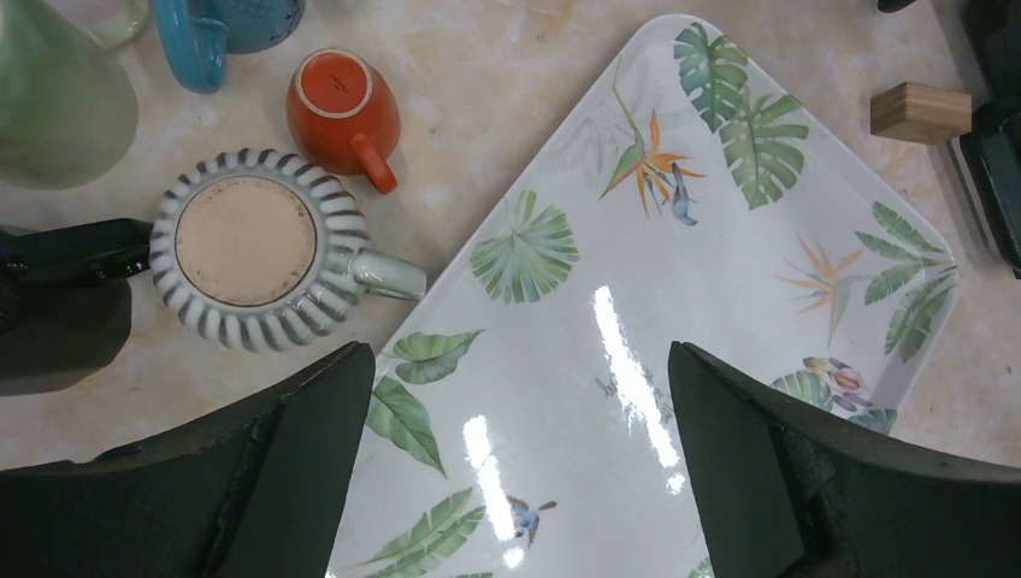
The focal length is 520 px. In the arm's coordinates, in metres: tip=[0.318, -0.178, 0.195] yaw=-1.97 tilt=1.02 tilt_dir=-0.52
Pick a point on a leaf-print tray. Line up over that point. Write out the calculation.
Leaf-print tray: at (723, 301)
Where the gripper would land: (463, 360)
Offset right in the picture ≈ 0.176 m
Offset up in the picture ≈ 0.041 m
Picture right, in the arm's axes = (cos(yaw), sin(yaw)) = (cos(-1.97), sin(-1.97)) = (-0.389, -0.921)
Picture up, in the arm's axes = (-sin(yaw), cos(yaw)) = (0.921, -0.389)
Move = offset right · picture right + offset up · picture up = 0.176 · (-0.389, -0.921) + 0.041 · (0.921, -0.389) = (-0.031, -0.178) m
New position = tip + move = (0.318, -0.178) + (-0.031, -0.178) = (0.287, -0.356) m
Length of the move = √((-0.031)² + (-0.178)²) = 0.181 m
Lined up to begin with (within 0.02 m)? 0.181 ≥ 0.02, so no
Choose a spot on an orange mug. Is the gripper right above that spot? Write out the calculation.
Orange mug: at (341, 108)
Where the gripper would land: (463, 360)
Offset right in the picture ≈ -0.070 m
Offset up in the picture ≈ 0.128 m
Picture right, in the arm's axes = (cos(yaw), sin(yaw)) = (cos(-1.97), sin(-1.97)) = (-0.389, -0.921)
Picture up, in the arm's axes = (-sin(yaw), cos(yaw)) = (0.921, -0.389)
Move = offset right · picture right + offset up · picture up = -0.070 · (-0.389, -0.921) + 0.128 · (0.921, -0.389) = (0.145, 0.015) m
New position = tip + move = (0.318, -0.178) + (0.145, 0.015) = (0.463, -0.163) m
Length of the move = √(0.145² + 0.015²) = 0.146 m
Lined up (within 0.02 m)? 0.146 ≥ 0.02, so no
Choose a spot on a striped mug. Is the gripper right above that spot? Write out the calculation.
Striped mug: at (247, 247)
Where the gripper would land: (463, 360)
Offset right in the picture ≈ -0.104 m
Offset up in the picture ≈ 0.048 m
Picture right, in the arm's axes = (cos(yaw), sin(yaw)) = (cos(-1.97), sin(-1.97)) = (-0.389, -0.921)
Picture up, in the arm's axes = (-sin(yaw), cos(yaw)) = (0.921, -0.389)
Move = offset right · picture right + offset up · picture up = -0.104 · (-0.389, -0.921) + 0.048 · (0.921, -0.389) = (0.085, 0.077) m
New position = tip + move = (0.318, -0.178) + (0.085, 0.077) = (0.403, -0.101) m
Length of the move = √(0.085² + 0.077²) = 0.115 m
Lined up (within 0.02 m)? 0.115 ≥ 0.02, so no
